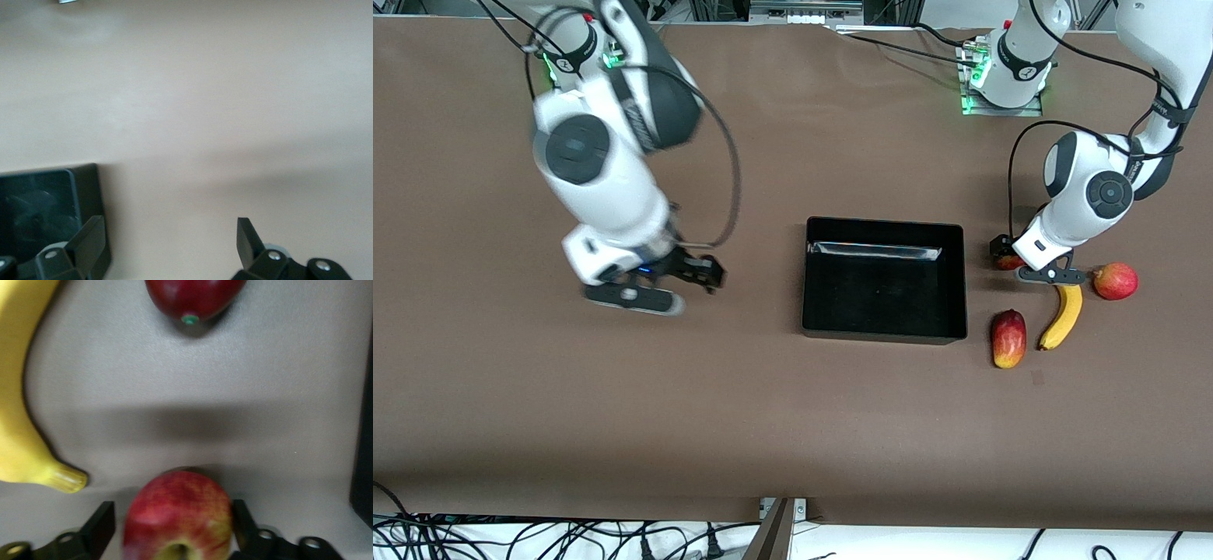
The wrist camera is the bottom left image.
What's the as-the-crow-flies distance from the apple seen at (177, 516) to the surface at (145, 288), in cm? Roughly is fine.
About 14 cm
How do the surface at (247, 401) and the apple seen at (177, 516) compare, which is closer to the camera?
The apple seen at (177, 516)
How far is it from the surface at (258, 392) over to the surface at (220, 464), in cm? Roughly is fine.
About 6 cm
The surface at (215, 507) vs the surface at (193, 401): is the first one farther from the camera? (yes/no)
No
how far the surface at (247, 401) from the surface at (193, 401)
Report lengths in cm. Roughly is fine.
About 4 cm
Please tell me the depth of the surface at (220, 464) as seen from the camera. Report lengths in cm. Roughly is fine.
About 17 cm
